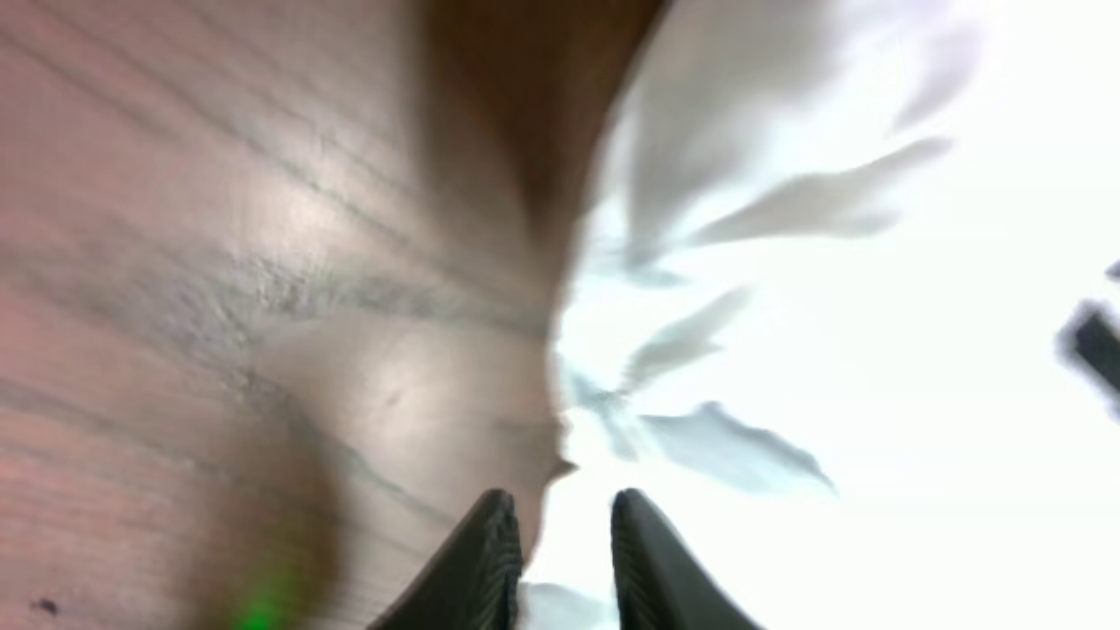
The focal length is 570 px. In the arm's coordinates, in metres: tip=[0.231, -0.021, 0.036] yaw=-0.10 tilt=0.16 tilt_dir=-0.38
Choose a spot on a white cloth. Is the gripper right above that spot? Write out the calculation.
White cloth: pixel (849, 247)
Spot straight below the gripper: (528, 351)
Error right in the picture ≈ 0.076 m
Error up in the picture ≈ 0.025 m
Picture right, in the arm's axes = (cos(yaw), sin(yaw)) = (cos(-0.10), sin(-0.10)) = (0.995, -0.100)
Picture up, in the arm's axes = (-sin(yaw), cos(yaw)) = (0.100, 0.995)
Move = error right × picture right + error up × picture up = 0.076 × (0.995, -0.100) + 0.025 × (0.100, 0.995) = (0.078, 0.017) m
Goal = tip + move = (0.231, -0.021) + (0.078, 0.017) = (0.309, -0.004) m
Distance to move = √(0.078² + 0.017²) = 0.080 m
Lined up (within 0.02 m)? 0.080 ≥ 0.02, so no
